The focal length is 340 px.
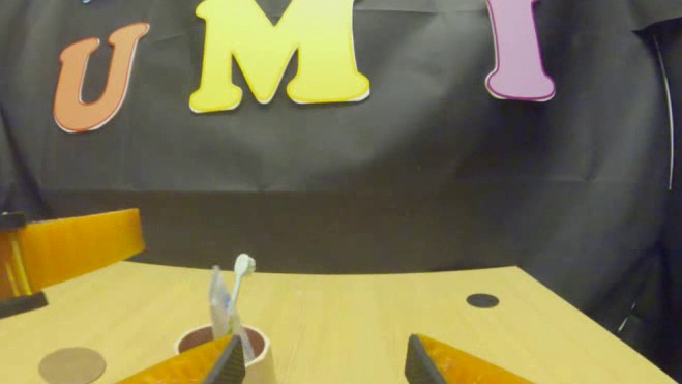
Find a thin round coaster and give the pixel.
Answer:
[70, 364]

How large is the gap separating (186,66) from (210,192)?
1.017ft

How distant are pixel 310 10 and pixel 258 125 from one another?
0.283 meters

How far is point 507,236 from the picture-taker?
0.558 m

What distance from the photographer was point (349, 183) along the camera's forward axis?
56.2 centimetres

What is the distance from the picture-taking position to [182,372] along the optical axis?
0.097 meters

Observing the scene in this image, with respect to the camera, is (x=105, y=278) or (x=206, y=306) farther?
(x=105, y=278)

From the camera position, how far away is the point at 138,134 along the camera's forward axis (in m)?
0.594

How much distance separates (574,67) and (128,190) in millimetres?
948

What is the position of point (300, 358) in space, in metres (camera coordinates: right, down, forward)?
(-0.045, 0.215, 0.332)

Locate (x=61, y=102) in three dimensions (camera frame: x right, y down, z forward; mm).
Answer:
(-723, -274, 600)

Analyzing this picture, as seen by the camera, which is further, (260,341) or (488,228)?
(488,228)

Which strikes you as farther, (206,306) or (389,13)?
(389,13)

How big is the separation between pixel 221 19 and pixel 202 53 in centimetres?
9.6

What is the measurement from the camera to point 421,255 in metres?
0.577

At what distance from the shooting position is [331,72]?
56.0cm

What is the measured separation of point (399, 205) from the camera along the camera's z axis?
56.2cm

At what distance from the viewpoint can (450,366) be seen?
0.107 metres
